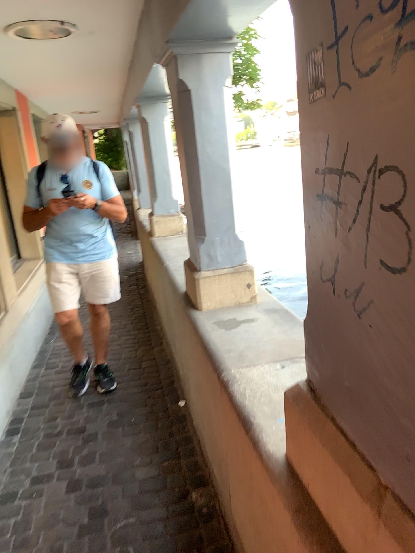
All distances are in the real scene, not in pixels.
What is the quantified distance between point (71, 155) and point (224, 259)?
1.16m

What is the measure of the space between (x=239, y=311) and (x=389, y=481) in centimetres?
137

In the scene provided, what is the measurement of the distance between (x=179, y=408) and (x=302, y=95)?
6.97 feet

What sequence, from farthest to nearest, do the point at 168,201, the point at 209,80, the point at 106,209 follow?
the point at 168,201 → the point at 106,209 → the point at 209,80

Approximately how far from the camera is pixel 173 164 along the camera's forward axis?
3689 mm

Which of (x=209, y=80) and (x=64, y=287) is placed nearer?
(x=209, y=80)

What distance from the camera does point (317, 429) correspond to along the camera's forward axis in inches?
34.9

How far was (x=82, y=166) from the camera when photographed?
2.63m

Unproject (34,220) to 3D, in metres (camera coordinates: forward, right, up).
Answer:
(2.61, -0.98, 0.31)

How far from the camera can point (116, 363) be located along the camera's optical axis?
3.25m

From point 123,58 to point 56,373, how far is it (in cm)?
225

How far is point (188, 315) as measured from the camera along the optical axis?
2.10 m

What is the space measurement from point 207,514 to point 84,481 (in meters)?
0.61

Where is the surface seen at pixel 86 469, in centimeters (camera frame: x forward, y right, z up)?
(217, -57, -91)

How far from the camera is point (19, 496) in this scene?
79.9 inches

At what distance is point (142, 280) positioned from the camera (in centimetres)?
430

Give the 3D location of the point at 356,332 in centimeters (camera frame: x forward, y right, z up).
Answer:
(73, 23, -9)

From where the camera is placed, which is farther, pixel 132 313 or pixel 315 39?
pixel 132 313

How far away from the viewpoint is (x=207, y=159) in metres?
1.96

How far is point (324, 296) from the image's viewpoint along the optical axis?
842mm

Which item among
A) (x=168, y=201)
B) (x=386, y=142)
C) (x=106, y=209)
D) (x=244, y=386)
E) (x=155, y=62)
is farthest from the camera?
(x=168, y=201)

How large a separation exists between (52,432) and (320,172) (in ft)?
7.35

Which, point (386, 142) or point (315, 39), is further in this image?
point (315, 39)
